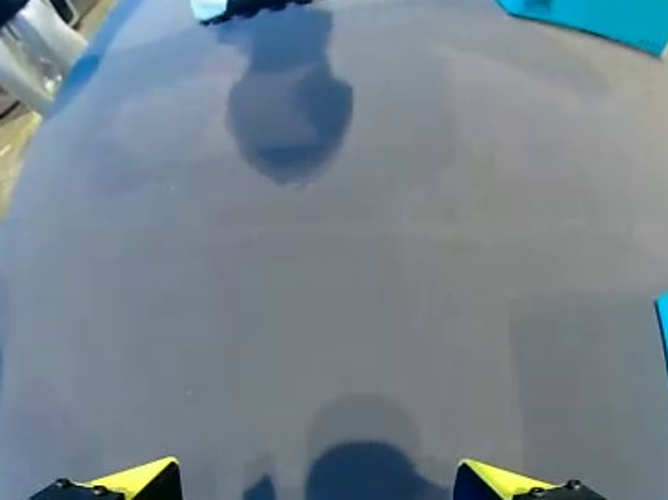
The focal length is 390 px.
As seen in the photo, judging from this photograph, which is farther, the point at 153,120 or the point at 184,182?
the point at 153,120

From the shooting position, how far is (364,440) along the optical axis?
0.207 meters

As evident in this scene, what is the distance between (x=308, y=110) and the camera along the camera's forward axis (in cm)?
33.3

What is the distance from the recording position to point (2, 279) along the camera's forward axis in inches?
11.37

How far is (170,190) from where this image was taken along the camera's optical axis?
0.306 metres

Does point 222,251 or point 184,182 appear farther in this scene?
point 184,182

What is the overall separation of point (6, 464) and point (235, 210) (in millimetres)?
308

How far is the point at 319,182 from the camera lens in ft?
0.962

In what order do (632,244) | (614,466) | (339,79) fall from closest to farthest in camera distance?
(614,466)
(632,244)
(339,79)

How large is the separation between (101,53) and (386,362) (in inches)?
23.55

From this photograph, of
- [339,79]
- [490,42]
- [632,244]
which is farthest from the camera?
[490,42]

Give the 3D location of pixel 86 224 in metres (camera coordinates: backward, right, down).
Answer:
(-0.302, -0.226, -0.034)

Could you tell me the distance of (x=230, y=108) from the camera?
0.346 m

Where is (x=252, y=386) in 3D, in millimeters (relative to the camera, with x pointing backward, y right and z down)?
(-227, -52, 85)

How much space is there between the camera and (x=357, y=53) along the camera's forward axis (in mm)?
371

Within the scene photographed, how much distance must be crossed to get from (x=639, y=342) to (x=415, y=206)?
20.5 cm

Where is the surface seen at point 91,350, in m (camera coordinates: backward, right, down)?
(-0.246, -0.188, 0.069)

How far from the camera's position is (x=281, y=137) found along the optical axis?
319mm

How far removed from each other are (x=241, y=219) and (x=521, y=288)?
0.209 m

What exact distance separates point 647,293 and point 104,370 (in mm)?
431

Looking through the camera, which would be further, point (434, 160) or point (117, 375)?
point (434, 160)

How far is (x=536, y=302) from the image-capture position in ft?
0.781

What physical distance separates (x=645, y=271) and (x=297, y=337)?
0.942 ft
